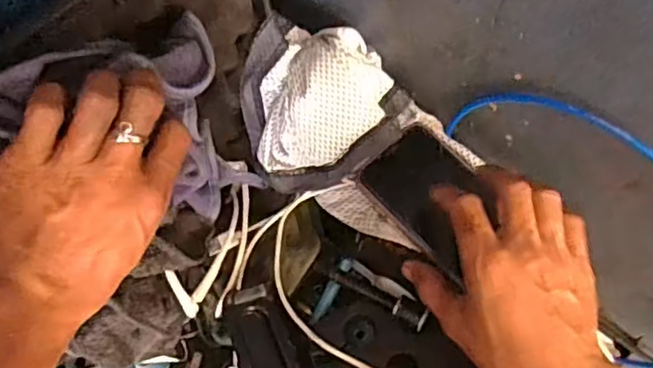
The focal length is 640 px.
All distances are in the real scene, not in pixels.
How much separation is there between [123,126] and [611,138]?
28.4cm

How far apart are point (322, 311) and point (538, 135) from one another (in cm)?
22.2

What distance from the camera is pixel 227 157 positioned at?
1.775 feet

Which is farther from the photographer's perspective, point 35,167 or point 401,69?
point 401,69

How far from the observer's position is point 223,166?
511mm

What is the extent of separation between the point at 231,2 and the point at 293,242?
193mm

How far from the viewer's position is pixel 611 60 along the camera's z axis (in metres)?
0.358

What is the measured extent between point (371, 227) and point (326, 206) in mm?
42

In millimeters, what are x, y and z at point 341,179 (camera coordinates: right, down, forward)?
(12, -4, 510)

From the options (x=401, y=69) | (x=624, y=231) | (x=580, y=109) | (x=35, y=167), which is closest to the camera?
(x=35, y=167)

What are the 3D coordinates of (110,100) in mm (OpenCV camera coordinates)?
(-111, -43, 325)

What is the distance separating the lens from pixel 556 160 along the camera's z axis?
1.481ft

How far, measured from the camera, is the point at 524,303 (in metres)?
0.383

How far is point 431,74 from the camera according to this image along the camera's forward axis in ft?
1.605

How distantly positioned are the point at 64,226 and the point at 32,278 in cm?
3.0

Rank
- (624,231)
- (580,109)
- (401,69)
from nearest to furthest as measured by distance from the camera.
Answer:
(580,109) < (624,231) < (401,69)

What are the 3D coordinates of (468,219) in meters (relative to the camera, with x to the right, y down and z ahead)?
(0.092, 0.023, 0.412)

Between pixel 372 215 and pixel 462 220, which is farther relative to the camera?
pixel 372 215

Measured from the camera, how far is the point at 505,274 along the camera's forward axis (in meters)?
0.387

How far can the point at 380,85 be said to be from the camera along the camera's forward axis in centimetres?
49.1

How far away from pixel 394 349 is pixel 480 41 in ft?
0.782

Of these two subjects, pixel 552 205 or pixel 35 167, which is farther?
pixel 552 205

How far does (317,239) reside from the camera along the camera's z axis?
1.717 feet
